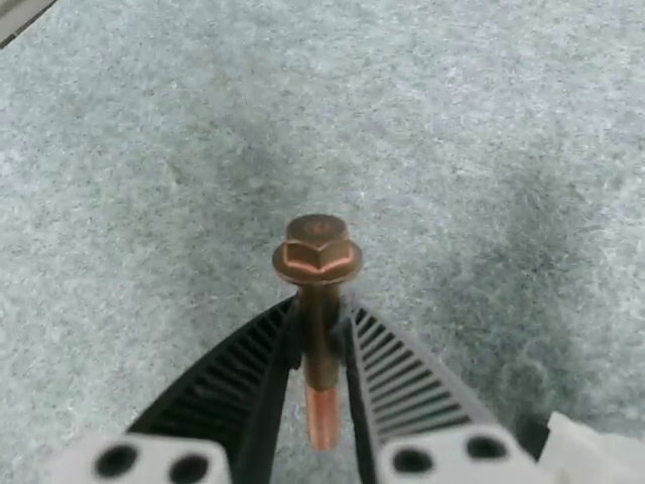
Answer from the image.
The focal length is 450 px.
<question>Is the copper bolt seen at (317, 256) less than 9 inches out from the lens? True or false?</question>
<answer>True</answer>
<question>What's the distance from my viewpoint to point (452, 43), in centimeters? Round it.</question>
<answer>31 centimeters</answer>
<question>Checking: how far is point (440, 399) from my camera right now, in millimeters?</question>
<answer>90 millimeters</answer>
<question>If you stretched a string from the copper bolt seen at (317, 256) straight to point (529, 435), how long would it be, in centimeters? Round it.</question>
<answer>18 centimeters</answer>
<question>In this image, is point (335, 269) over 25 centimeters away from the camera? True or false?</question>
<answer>False</answer>
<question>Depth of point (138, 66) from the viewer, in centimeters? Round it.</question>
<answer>32 centimeters</answer>
